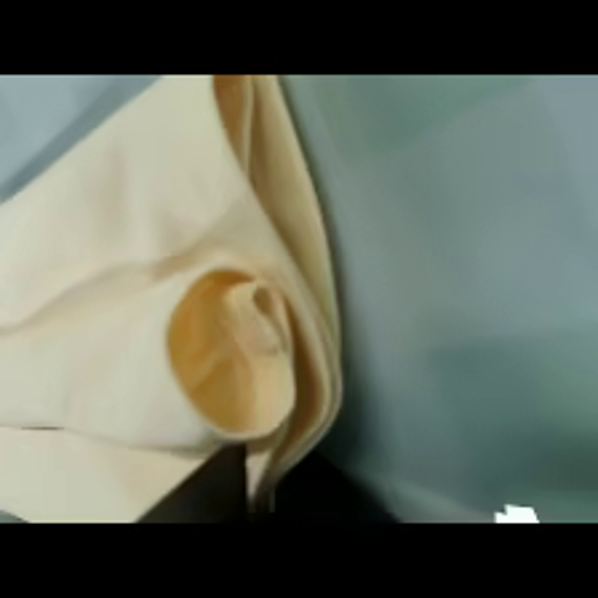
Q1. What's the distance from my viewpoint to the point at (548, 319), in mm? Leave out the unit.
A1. 115

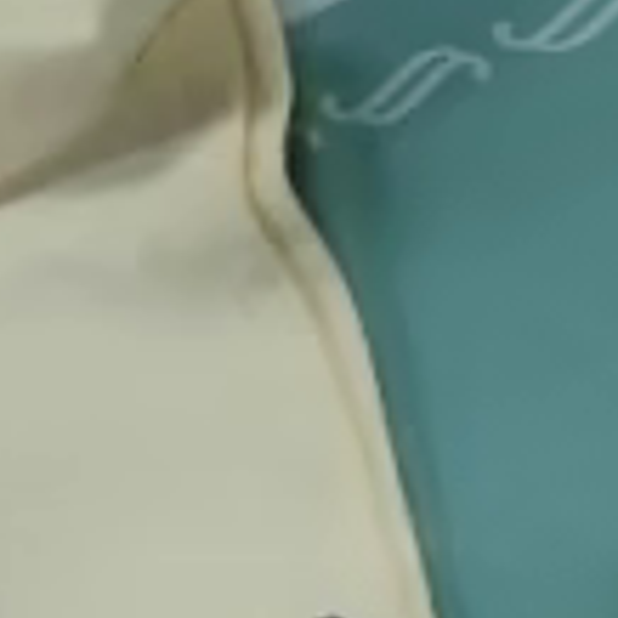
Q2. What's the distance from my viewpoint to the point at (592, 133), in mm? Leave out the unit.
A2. 233

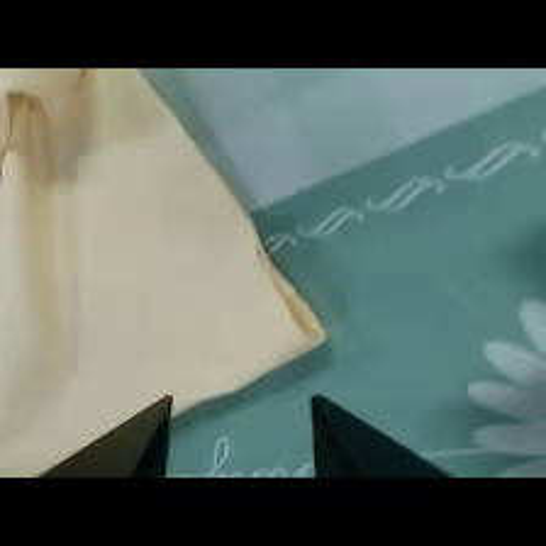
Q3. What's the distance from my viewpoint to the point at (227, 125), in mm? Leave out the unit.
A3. 275

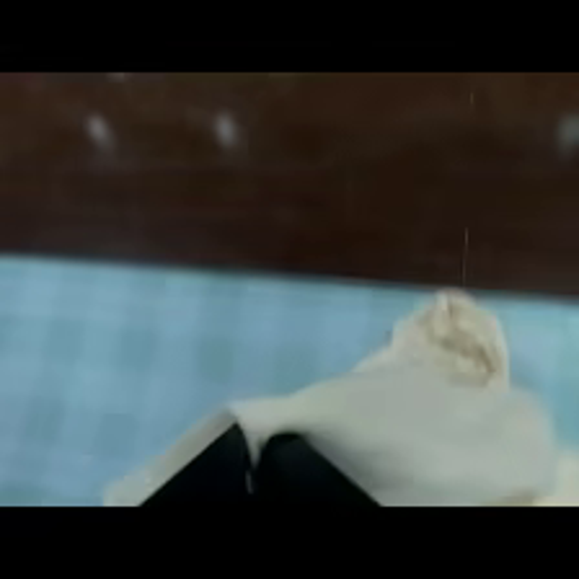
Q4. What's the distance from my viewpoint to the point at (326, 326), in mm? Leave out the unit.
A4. 530

